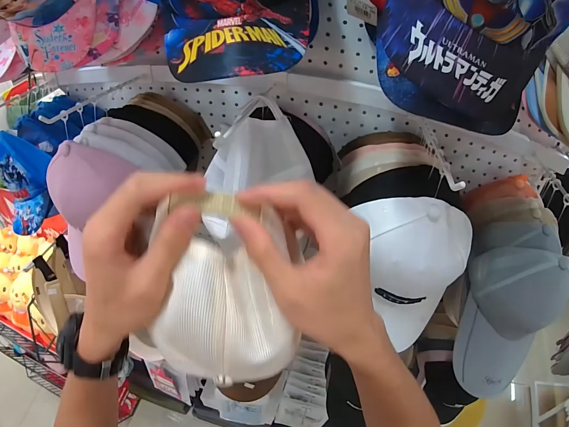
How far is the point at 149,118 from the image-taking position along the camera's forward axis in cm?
51.5

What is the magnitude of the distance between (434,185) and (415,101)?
0.11 m

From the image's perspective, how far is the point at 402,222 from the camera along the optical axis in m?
0.34

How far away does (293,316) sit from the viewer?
231 millimetres

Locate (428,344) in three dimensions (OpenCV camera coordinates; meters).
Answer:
(0.338, 0.283, 0.667)

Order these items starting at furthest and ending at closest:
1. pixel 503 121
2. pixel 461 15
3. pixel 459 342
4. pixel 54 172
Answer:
pixel 459 342 > pixel 54 172 > pixel 503 121 > pixel 461 15

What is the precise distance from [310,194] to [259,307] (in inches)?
3.76

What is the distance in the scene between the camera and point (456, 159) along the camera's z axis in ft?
1.80

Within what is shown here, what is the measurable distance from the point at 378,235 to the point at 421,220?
0.167 ft

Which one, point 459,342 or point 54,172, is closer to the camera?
point 54,172

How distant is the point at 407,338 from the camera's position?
0.43 metres

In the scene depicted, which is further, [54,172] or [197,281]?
[54,172]

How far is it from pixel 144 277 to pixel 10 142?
485 millimetres

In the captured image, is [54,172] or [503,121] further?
[54,172]

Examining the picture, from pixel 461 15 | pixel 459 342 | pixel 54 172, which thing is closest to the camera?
pixel 461 15

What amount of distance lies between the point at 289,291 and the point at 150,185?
4.68 inches

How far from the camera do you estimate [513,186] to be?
46.3 centimetres

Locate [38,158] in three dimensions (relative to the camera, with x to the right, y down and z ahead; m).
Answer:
(-0.440, -0.114, 0.481)

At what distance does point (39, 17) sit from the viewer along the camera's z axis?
0.786ft

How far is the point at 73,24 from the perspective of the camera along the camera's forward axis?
28.0cm

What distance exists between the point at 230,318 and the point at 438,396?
0.62 m

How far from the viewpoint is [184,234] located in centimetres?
22.6

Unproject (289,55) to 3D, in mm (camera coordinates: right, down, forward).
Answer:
(8, -144, 282)
